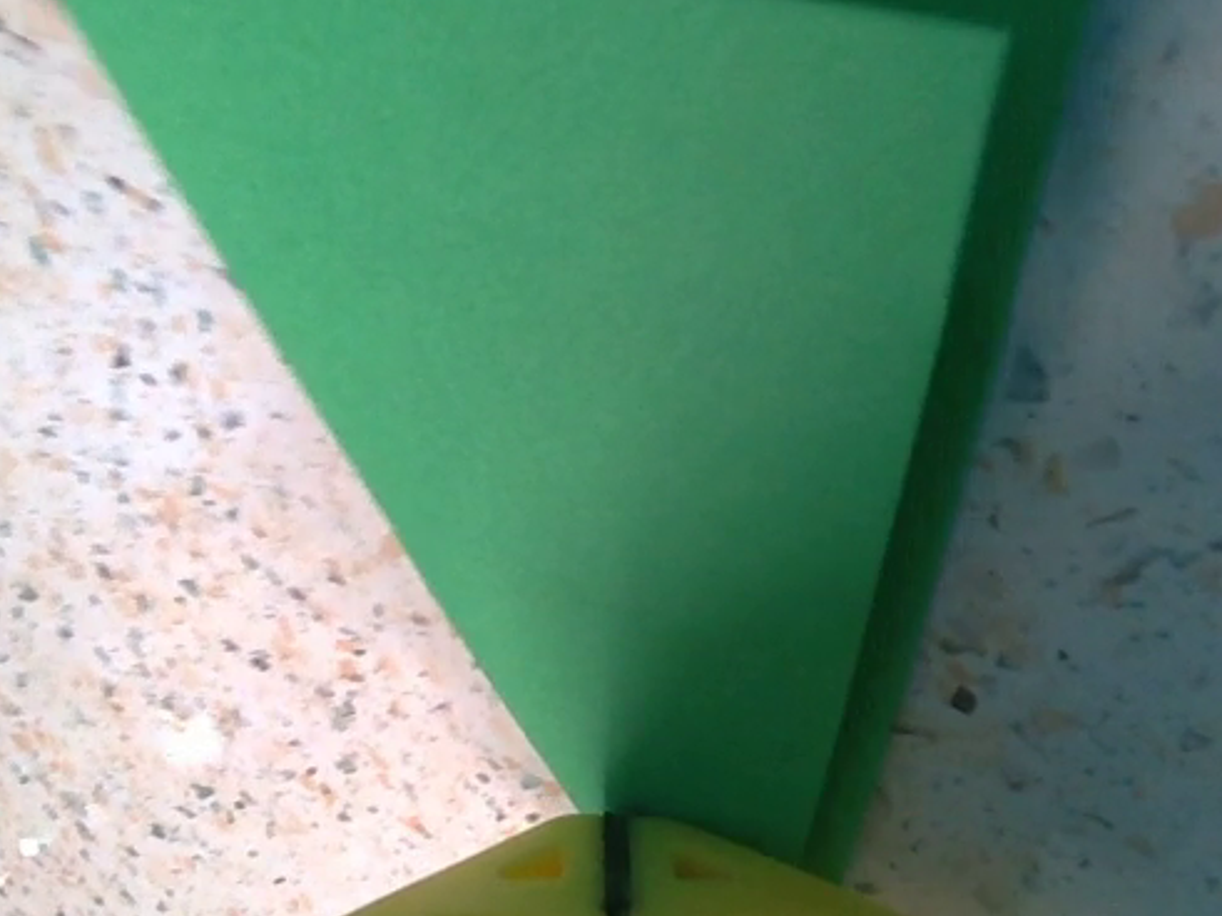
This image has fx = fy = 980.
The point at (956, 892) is 0.0 cm above the counter.
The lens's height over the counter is 6.9 cm.
